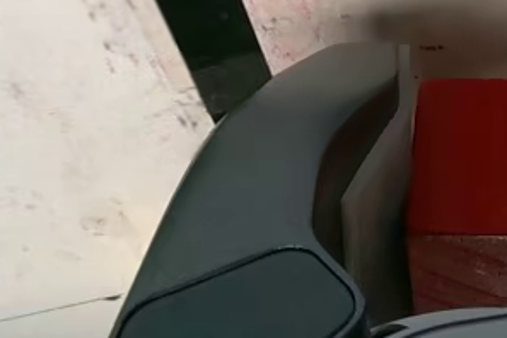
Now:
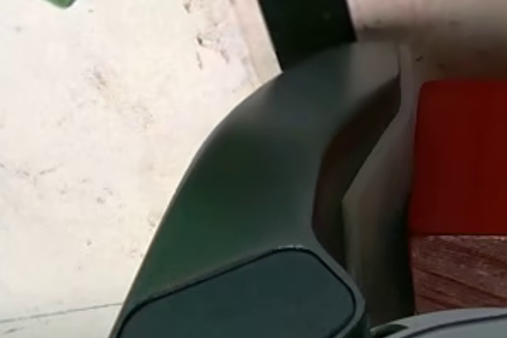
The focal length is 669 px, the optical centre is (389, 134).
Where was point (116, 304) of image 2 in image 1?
[63, 307]
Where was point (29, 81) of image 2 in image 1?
out of view
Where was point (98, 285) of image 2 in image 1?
[39, 291]
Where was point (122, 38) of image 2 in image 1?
[32, 48]
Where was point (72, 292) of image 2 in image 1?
[15, 298]
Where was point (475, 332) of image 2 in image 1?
on the gripper
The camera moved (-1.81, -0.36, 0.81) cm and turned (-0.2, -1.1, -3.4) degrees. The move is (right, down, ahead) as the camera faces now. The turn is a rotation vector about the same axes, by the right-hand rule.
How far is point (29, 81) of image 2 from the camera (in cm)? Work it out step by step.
In image 1: out of view, so can't triangulate
Depth by eye ≈ 13.9 cm
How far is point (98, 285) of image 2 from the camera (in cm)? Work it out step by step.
In image 1: (39, 291)
Lens distortion: small
With the camera's turn undone = (39, 291) rotated by (0.2, 1.1, 3.4) degrees = (47, 267)
Disparity in x = 47 − 98 = -51 px
Pixels from centre = 47 − 389 = -342 px
Depth = (focal length × move right − pixels from centre × move ahead) ÷ disparity = (669 × (-1.81) − (-342) × 0.81) ÷ (-51) = (-1210.89 − (-277.02)) ÷ (-51) = -933.87 ÷ (-51) = 18.3 cm
